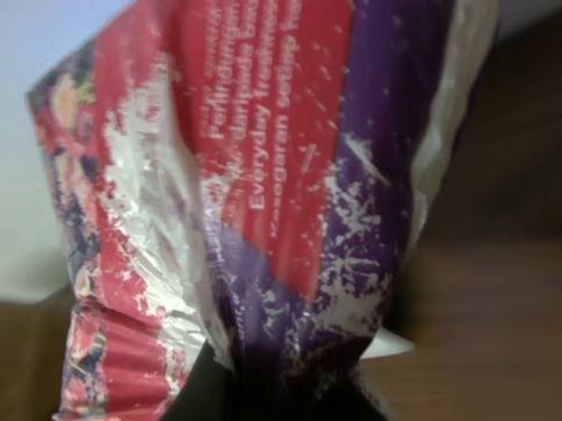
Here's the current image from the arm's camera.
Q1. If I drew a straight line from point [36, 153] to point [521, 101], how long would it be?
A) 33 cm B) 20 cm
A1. A

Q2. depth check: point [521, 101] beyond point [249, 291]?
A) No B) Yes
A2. B

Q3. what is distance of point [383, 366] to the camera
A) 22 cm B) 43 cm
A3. A

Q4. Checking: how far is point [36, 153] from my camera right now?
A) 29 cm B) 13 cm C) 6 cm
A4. A

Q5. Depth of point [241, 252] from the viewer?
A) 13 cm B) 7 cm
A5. B

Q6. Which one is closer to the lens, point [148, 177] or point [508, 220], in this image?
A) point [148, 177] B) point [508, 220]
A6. A

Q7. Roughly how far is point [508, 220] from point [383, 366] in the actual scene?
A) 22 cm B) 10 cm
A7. B

